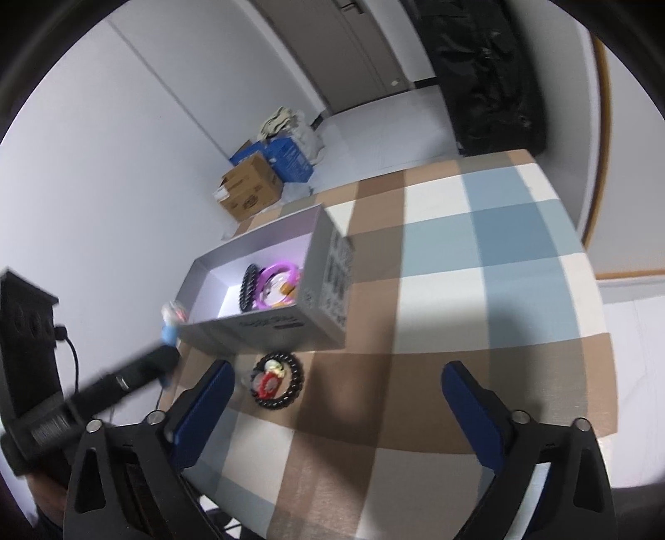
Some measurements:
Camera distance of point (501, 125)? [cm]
28
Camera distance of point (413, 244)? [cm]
21
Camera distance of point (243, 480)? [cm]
15
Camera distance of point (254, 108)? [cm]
136
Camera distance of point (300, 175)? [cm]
131
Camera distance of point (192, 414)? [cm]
7
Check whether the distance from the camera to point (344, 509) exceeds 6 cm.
yes
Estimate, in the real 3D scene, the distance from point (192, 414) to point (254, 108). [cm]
189
